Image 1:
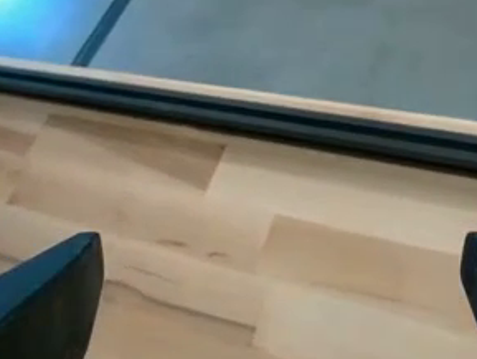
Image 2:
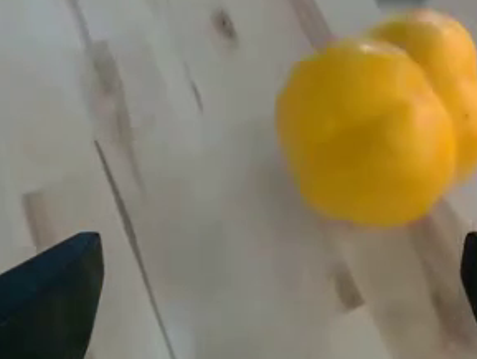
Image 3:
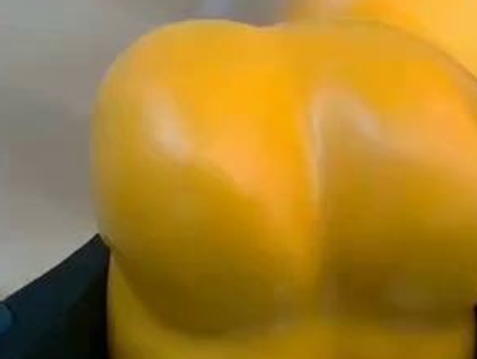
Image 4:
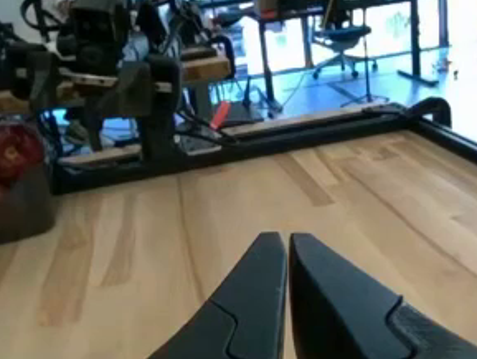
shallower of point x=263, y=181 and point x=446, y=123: point x=263, y=181
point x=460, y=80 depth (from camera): 4.63 m
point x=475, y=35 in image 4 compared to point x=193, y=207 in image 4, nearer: point x=193, y=207 in image 4
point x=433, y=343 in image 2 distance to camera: 0.23 m
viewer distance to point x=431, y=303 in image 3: 0.08 m
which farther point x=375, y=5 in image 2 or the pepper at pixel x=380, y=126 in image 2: point x=375, y=5 in image 2
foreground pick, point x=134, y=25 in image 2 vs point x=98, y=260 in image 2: point x=98, y=260 in image 2
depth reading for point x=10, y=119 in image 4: 0.62 m
